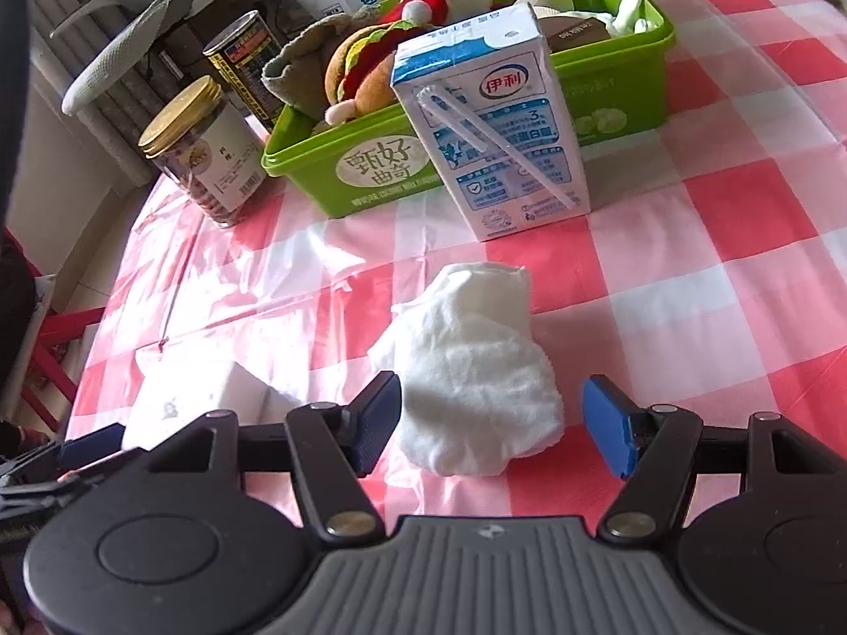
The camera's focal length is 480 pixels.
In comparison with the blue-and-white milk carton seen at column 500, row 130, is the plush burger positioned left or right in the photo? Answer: left
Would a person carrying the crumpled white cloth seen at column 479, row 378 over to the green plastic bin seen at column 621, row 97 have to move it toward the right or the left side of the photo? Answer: right
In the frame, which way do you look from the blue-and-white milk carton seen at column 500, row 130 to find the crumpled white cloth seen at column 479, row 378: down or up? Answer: down
